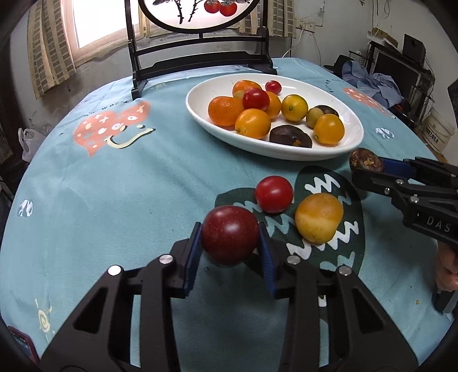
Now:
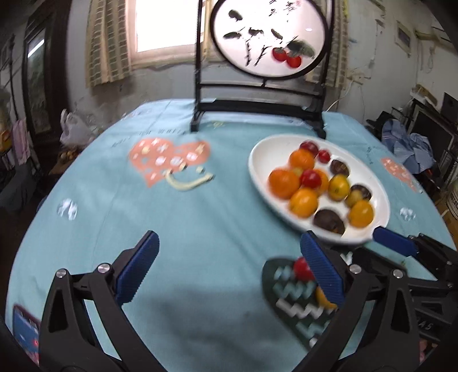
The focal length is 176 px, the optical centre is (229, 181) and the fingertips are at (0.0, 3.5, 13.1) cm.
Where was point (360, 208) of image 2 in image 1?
[325, 121]
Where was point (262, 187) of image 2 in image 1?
[205, 123]
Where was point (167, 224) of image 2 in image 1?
[108, 183]
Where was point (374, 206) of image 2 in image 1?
[342, 121]
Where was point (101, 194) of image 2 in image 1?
[52, 182]
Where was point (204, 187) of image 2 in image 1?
[143, 138]
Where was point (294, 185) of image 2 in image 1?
[237, 108]
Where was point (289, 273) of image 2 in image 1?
[253, 205]
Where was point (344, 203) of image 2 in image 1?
[305, 124]
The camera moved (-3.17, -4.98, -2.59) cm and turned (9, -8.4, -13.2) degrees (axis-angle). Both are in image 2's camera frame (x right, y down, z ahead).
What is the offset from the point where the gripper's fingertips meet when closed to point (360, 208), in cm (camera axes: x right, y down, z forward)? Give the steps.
In image 1: (325, 121)
Lens distortion: too large to triangulate
Estimated depth ≈ 18.8 cm
Right of the camera ≈ 17.8 cm
Down from the camera ≈ 3.7 cm
From the fingertips = (right, down, depth) - fingertips = (17.8, 3.7, 18.8) - (0.0, 3.5, 13.1) = (17.8, 0.2, 5.7) cm
Would the fingertips close on that exact spot? no
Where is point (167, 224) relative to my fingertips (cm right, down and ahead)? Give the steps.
In image 1: (108, 183)
Lens distortion: too large to triangulate
Estimated depth ≈ 20.0 cm
Right of the camera ≈ -7.4 cm
Down from the camera ≈ 5.3 cm
From the fingertips = (right, down, depth) - fingertips = (-7.4, 5.3, 20.0) - (0.0, 3.5, 13.1) = (-7.4, 1.8, 6.9) cm
Would the fingertips close on that exact spot? no
